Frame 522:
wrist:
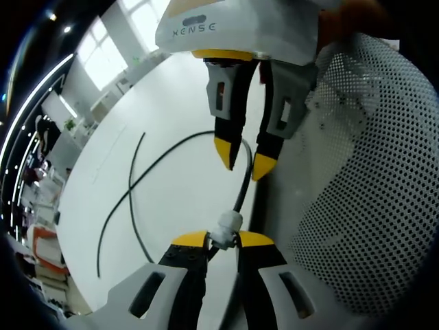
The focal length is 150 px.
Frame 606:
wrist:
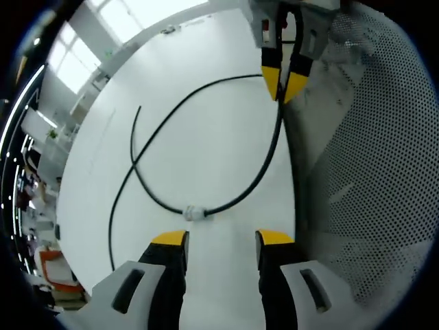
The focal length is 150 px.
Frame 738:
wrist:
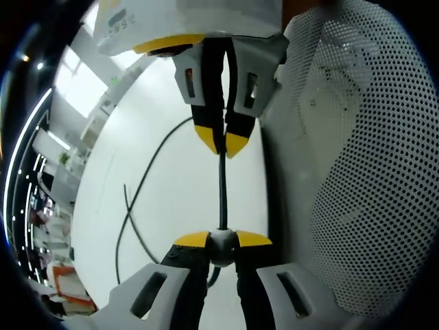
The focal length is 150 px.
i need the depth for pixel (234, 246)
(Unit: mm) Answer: Approx. 97 mm.
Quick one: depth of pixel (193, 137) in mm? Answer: Approx. 311 mm.
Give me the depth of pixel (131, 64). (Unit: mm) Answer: Approx. 1719 mm.
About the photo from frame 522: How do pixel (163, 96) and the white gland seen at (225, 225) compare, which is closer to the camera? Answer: The white gland seen at (225, 225).
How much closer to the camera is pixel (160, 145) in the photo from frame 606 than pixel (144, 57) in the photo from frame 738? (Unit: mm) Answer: 1408 mm.
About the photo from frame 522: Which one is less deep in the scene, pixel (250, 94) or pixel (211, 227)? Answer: Pixel (211, 227).
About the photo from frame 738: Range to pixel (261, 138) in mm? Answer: Approx. 240 mm.
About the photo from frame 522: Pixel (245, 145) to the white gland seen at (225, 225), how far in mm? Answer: Approx. 188 mm.
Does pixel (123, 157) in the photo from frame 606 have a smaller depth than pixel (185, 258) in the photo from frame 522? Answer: No.
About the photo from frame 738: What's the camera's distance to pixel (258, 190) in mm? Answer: Approx. 204 mm.
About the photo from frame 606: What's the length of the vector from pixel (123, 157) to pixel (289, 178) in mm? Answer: Approx. 343 mm.
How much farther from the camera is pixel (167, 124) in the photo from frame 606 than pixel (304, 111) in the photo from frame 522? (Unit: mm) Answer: 195 mm.
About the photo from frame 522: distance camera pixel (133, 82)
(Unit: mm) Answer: Approx. 1082 mm.
